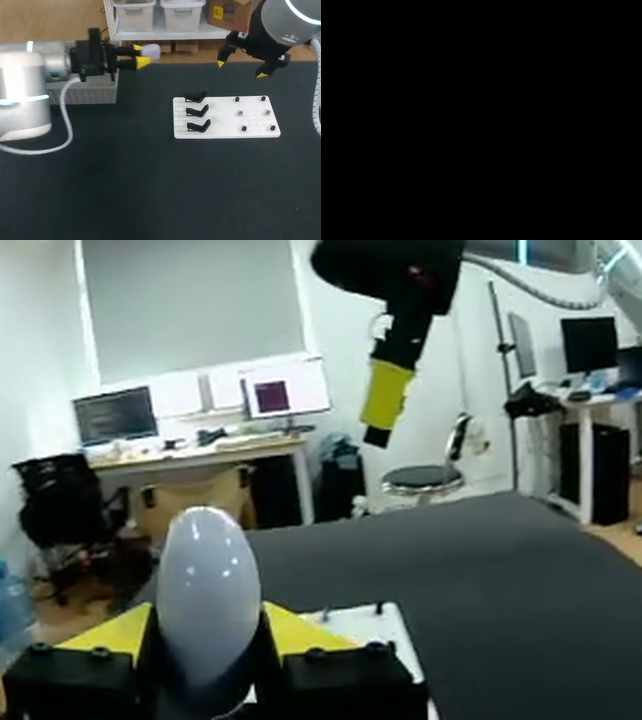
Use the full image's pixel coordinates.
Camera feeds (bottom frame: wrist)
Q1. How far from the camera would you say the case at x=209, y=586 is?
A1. The camera is 0.10 meters from the case at x=209, y=586.

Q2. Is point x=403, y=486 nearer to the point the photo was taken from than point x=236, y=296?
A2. yes

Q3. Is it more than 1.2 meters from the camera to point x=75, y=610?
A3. yes

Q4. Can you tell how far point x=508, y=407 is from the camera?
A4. Approximately 2.39 meters.

